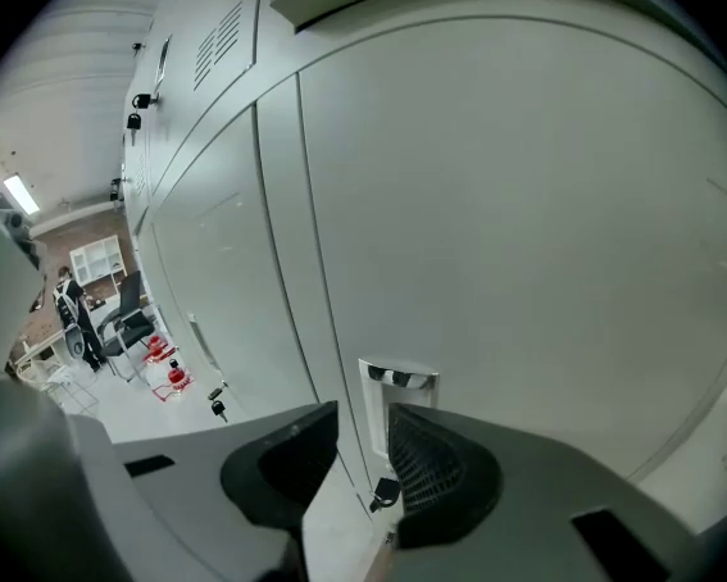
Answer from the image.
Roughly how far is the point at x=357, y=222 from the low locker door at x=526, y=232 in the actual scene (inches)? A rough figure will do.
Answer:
3 inches.
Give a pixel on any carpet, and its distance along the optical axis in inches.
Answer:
Can't see any carpet.
